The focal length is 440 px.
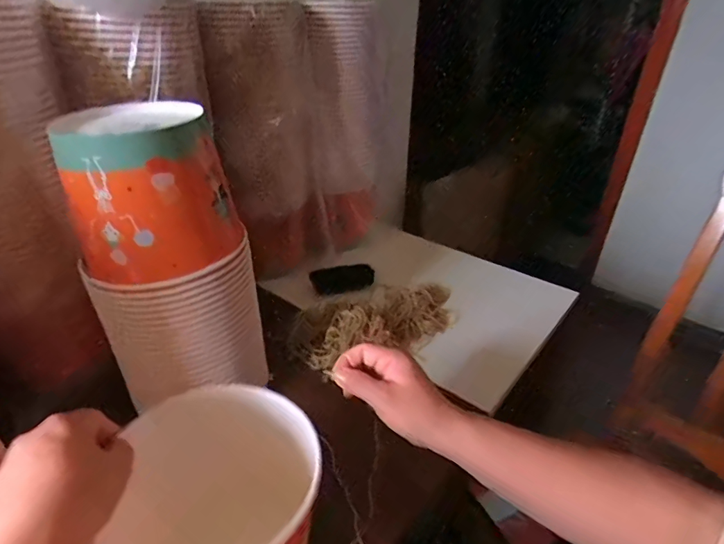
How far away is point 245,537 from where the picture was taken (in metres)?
0.419

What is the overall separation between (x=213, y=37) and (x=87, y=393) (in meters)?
0.469

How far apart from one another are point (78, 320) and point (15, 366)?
71 millimetres

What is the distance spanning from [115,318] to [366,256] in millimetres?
453

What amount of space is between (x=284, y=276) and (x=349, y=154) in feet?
0.821

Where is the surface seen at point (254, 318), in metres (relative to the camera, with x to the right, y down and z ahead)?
(-0.130, 0.057, 0.532)

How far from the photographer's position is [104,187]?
0.364 m

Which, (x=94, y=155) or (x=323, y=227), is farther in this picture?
(x=323, y=227)

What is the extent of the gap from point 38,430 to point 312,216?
55.0 cm

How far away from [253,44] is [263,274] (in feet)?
1.216

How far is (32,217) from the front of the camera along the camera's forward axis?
0.458 metres

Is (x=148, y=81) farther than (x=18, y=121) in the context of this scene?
Yes

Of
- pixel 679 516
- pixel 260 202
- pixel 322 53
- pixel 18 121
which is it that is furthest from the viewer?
pixel 260 202

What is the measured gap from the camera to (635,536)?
333mm

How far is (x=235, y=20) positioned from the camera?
562mm

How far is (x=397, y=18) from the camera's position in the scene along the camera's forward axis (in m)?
0.670

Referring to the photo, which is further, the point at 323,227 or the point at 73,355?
the point at 323,227

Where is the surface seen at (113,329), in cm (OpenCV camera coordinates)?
(-25.8, 5.9, 45.5)

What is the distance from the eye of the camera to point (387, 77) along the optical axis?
788mm

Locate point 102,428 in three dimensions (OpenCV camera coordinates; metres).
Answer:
(-0.192, 0.116, 0.325)

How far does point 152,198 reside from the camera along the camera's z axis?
378 millimetres

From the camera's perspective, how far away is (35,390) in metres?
0.465

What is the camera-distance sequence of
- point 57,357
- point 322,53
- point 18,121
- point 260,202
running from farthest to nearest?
point 260,202, point 322,53, point 57,357, point 18,121
